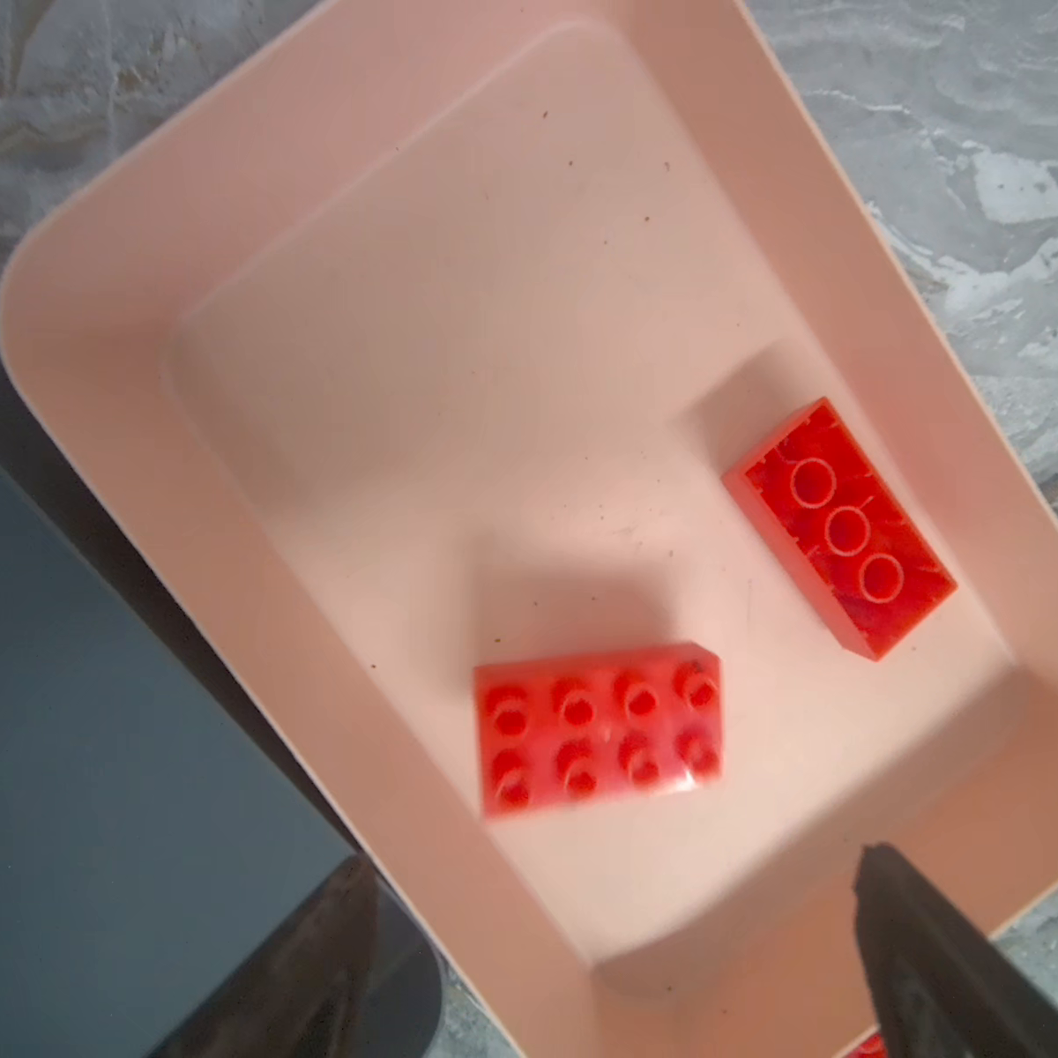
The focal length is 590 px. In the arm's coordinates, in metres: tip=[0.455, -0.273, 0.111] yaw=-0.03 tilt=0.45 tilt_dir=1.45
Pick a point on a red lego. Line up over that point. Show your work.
Red lego: pixel (599, 728)
Where the gripper would land: (601, 747)
Error right in the picture ≈ 0.000 m
Error up in the picture ≈ 0.004 m
Picture right, in the arm's axes = (cos(yaw), sin(yaw)) = (cos(-0.03), sin(-0.03)) = (1.000, -0.030)
Picture up, in the arm's axes = (-sin(yaw), cos(yaw)) = (0.030, 1.000)
Move = error right × picture right + error up × picture up = 0.000 × (1.000, -0.030) + 0.004 × (0.030, 1.000) = (0.000, 0.004) m
Target = tip + move = (0.455, -0.273) + (0.000, 0.004) = (0.455, -0.269) m
Length of the move = √(0.000² + 0.004²) = 0.004 m
Lined up before the move (within 0.02 m)? 0.004 < 0.02, so yes
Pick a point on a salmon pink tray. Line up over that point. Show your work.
Salmon pink tray: pixel (154, 230)
Where the gripper would land: (601, 747)
Error right in the picture ≈ -0.111 m
Error up in the picture ≈ 0.123 m
Picture right, in the arm's axes = (cos(yaw), sin(yaw)) = (cos(-0.03), sin(-0.03)) = (1.000, -0.030)
Picture up, in the arm's axes = (-sin(yaw), cos(yaw)) = (0.030, 1.000)
Move = error right × picture right + error up × picture up = -0.111 × (1.000, -0.030) + 0.123 × (0.030, 1.000) = (-0.107, 0.126) m
Target = tip + move = (0.455, -0.273) + (-0.107, 0.126) = (0.348, -0.147) m
Length of the move = √((-0.107)² + 0.126²) = 0.165 m
Lined up before the move (within 0.02 m)? 0.165 ≥ 0.02, so no
